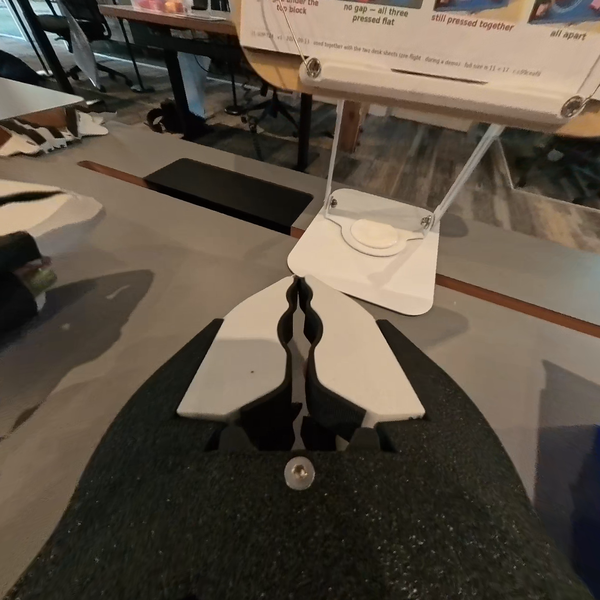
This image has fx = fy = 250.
Estimate how far the point at x=505, y=258 lies from the point at x=124, y=270 in the physical scene.

approx. 46.7 cm

Where along the depth axis is the point at x=124, y=270, counting from the camera?

approx. 27.1 cm

Depth-wise, the point at x=93, y=5 or the point at x=322, y=393: which comes first?

the point at x=322, y=393

I'd like the distance from the camera to the point at x=175, y=453.

approx. 5.5 cm

Depth to the point at x=505, y=258, please.

approx. 33.5 cm

What is the depth value of the point at x=17, y=483?

approx. 15.4 cm

What distance is there between the point at x=175, y=453 and the point at x=561, y=321?

approx. 37.9 cm

